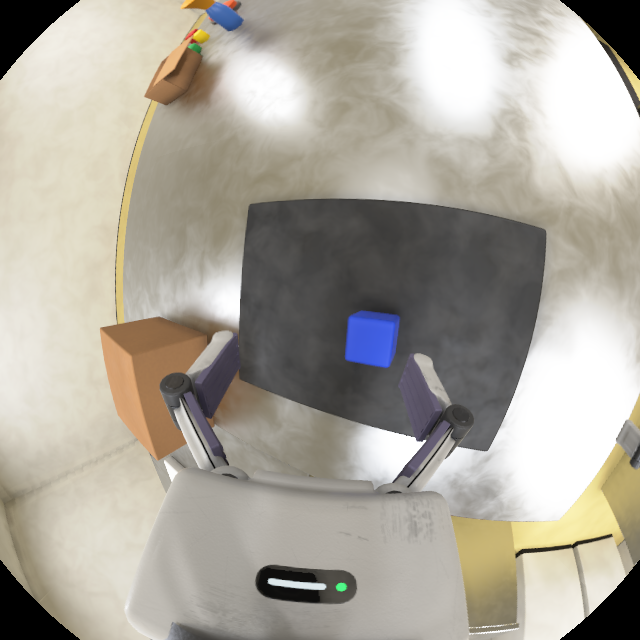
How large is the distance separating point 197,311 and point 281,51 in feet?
2.07

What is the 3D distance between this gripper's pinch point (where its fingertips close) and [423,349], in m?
0.18

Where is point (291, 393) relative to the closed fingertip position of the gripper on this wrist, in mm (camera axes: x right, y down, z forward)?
(-45, 90, 222)

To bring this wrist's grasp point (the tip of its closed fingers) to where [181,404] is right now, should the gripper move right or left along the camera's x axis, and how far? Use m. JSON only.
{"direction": "left", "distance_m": 0.055}

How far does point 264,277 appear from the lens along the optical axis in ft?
1.13

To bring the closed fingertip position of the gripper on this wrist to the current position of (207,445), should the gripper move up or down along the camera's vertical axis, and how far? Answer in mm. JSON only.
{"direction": "down", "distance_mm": 18}

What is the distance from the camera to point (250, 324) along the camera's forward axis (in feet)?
1.21

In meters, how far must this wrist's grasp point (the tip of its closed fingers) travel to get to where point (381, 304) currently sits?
0.17

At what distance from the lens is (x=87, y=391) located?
2.30 m

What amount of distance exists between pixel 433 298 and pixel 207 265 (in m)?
0.41

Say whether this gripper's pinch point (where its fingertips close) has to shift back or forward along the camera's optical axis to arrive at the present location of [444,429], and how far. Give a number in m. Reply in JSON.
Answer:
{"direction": "back", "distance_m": 0.055}

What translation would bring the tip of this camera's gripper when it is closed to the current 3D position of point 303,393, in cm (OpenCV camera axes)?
(-2.6, 8.6, 21.3)

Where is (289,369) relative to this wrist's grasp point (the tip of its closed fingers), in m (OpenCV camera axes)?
(-0.046, 0.050, 0.216)

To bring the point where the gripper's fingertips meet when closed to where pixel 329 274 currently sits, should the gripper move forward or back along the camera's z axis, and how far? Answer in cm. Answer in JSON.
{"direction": "forward", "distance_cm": 16.7}

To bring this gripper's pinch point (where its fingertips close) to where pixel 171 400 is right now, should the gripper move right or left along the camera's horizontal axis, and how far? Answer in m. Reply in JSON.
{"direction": "left", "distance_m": 0.061}

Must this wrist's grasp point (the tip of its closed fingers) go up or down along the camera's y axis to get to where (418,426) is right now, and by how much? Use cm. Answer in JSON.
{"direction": "down", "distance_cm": 2.8}

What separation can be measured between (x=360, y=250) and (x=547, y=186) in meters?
0.29

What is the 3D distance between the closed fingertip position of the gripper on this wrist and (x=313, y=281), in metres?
0.19

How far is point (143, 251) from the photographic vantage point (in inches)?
21.89

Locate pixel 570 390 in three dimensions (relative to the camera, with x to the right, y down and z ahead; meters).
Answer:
(0.362, 0.102, 0.201)
